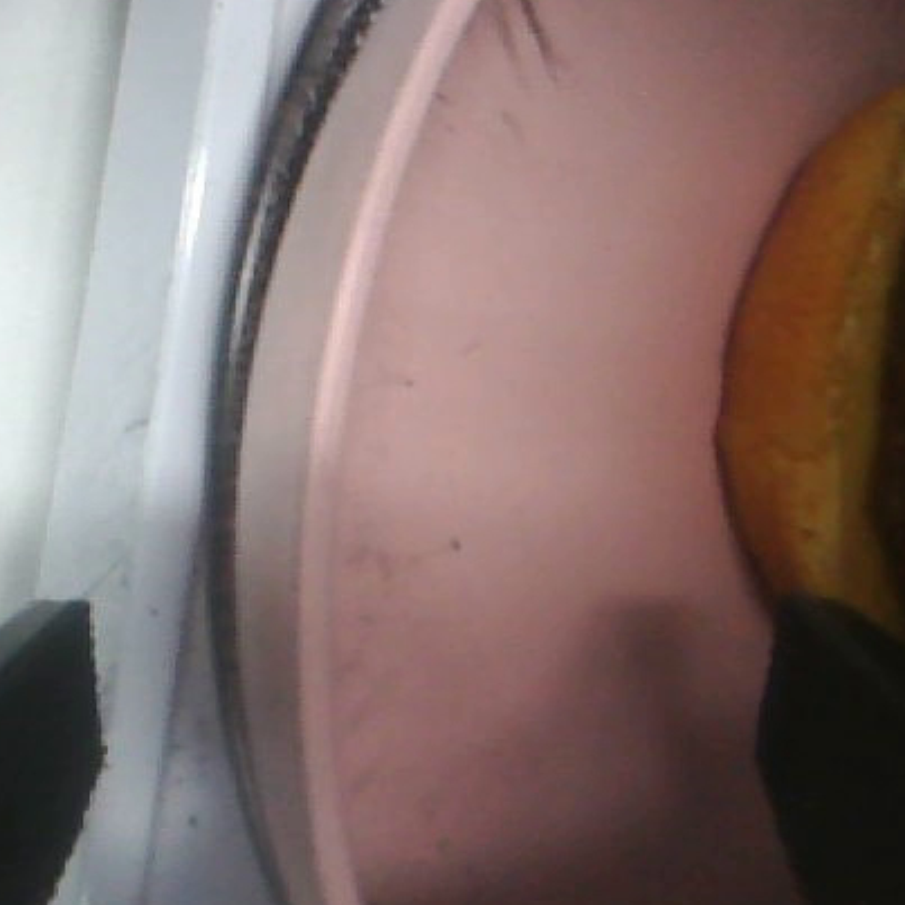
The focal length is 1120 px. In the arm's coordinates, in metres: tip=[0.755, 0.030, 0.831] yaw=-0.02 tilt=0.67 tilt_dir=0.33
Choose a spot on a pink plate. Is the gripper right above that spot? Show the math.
Pink plate: pixel (504, 618)
Where the gripper would land: (344, 635)
Error right in the picture ≈ 0.027 m
Error up in the picture ≈ -0.003 m
Picture right, in the arm's axes = (cos(yaw), sin(yaw)) = (cos(-0.02), sin(-0.02)) = (1.000, -0.020)
Picture up, in the arm's axes = (-sin(yaw), cos(yaw)) = (0.020, 1.000)
Move = error right × picture right + error up × picture up = 0.027 × (1.000, -0.020) + (-0.003) × (0.020, 1.000) = (0.027, -0.004) m
Target = tip + move = (0.755, 0.030) + (0.027, -0.004) = (0.782, 0.026) m
Length of the move = √(0.027² + (-0.004)²) = 0.027 m
Lined up (within 0.02 m)? 0.027 ≥ 0.02, so no
